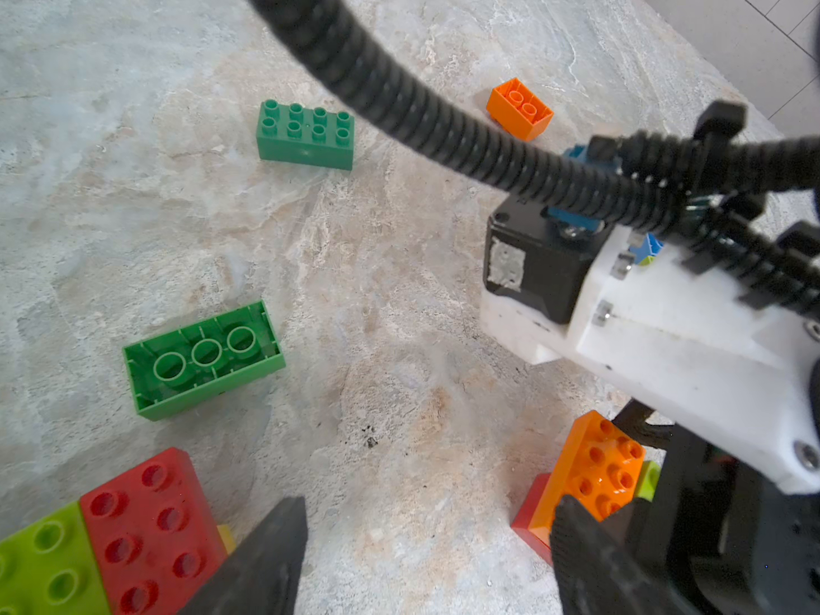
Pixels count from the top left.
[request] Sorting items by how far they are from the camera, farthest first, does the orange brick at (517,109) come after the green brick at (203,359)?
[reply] no
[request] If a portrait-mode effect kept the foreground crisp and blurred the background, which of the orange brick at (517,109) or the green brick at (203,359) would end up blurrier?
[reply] the orange brick
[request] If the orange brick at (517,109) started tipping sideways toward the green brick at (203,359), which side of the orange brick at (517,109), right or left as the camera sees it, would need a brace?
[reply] left
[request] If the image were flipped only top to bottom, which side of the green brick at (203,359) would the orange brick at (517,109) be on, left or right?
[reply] right
